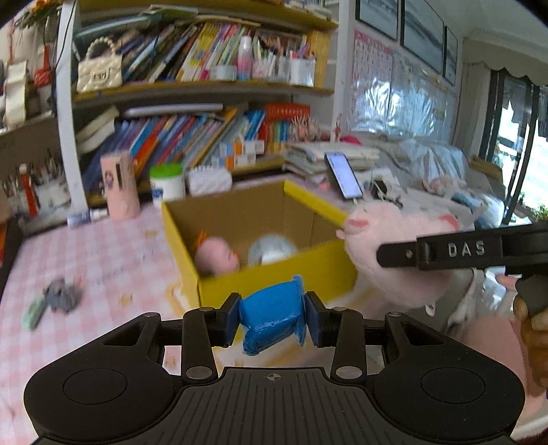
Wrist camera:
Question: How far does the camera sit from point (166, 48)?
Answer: 54.6cm

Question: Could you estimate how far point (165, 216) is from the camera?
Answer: 36.3cm

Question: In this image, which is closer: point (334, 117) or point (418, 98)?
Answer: Point (334, 117)

